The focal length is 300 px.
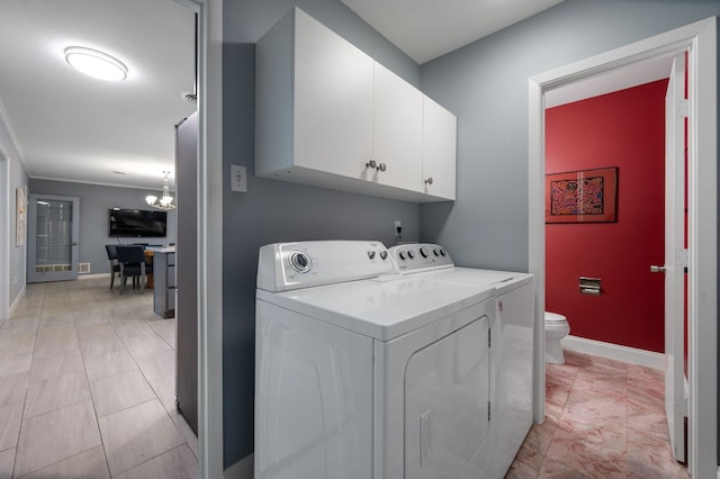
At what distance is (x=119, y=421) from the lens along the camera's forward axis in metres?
1.77

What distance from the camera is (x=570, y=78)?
1.73 meters

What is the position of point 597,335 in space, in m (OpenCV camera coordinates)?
(2.18, 0.88, 2.78)

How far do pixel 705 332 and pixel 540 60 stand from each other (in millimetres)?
1630

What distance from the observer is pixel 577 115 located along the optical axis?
115 inches

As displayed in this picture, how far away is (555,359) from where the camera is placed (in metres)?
2.60

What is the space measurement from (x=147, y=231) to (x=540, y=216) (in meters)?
9.47

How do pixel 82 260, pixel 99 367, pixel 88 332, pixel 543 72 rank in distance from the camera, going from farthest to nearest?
1. pixel 82 260
2. pixel 88 332
3. pixel 99 367
4. pixel 543 72

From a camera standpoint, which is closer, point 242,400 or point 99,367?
point 242,400

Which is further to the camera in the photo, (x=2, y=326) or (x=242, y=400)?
(x=2, y=326)

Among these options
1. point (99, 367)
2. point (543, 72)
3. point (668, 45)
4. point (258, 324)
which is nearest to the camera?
point (258, 324)

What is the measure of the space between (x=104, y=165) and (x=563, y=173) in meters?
7.48

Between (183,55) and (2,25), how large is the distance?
1.03 meters

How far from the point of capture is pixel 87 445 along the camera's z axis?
156cm

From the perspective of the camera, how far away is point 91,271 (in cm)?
758

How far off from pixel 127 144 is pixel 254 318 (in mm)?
4681

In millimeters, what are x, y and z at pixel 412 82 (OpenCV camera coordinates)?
(400, -1200, 2324)

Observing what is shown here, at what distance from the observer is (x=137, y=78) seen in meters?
2.70

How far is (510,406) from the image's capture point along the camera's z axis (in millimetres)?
1378

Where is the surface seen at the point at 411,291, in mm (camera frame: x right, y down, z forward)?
(193, 197, 1146)

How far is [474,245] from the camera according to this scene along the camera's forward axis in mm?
2086

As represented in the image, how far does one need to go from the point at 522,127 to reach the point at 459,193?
551 mm

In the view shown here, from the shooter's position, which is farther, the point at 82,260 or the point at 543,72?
the point at 82,260
